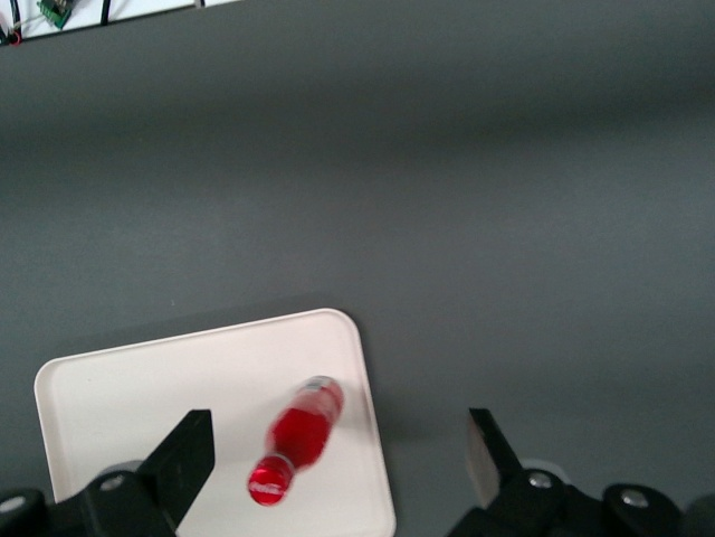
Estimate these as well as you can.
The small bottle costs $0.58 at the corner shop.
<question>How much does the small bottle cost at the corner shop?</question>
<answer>$0.58</answer>
<question>What's the depth to the tray seen at column 145, row 392 in millimeters?</question>
<answer>Approximately 464 mm</answer>
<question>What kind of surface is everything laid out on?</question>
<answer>A plain dark grey surface</answer>
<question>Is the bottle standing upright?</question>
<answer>No, it's lying down</answer>
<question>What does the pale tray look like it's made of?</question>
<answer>Smooth plastic</answer>
<question>Estimate the distance from the camera to the coke bottle seen at column 299, row 433. I need it in millimeters.</question>
<answer>Approximately 310 mm</answer>
